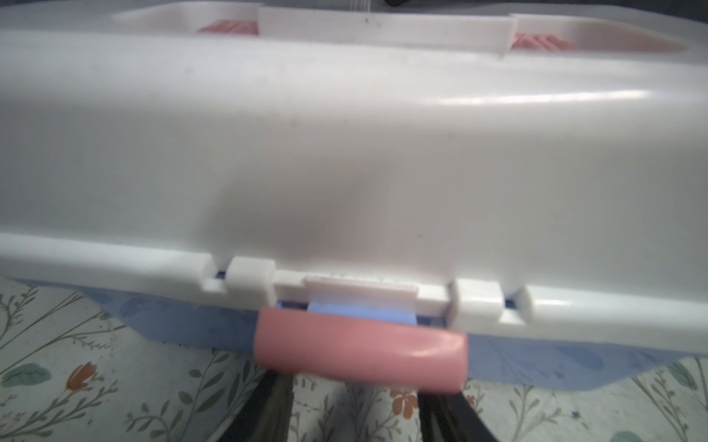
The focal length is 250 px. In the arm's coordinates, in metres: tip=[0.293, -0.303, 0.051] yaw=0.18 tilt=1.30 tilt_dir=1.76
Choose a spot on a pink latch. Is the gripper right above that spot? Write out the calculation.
Pink latch: pixel (360, 355)
Going straight down, the gripper lands at: (352, 364)
Error right in the image ≈ 0.002 m
Error up in the image ≈ -0.014 m, after correcting for the viewing angle (in raw pixels, the point is above the landing spot)
Image right, in the arm's axes = (cos(yaw), sin(yaw)) = (cos(0.18), sin(0.18)) = (0.984, 0.179)
Image up, in the arm's axes = (-sin(yaw), cos(yaw)) = (-0.179, 0.984)
Move = error right × image right + error up × image up = 0.002 × (0.984, 0.179) + (-0.014) × (-0.179, 0.984) = (0.004, -0.013) m
Target = tip + move = (0.293, -0.303) + (0.004, -0.013) = (0.297, -0.316) m
Distance to move = √(0.004² + (-0.013)²) = 0.014 m
Lined up (within 0.02 m)? 0.014 < 0.02, so yes
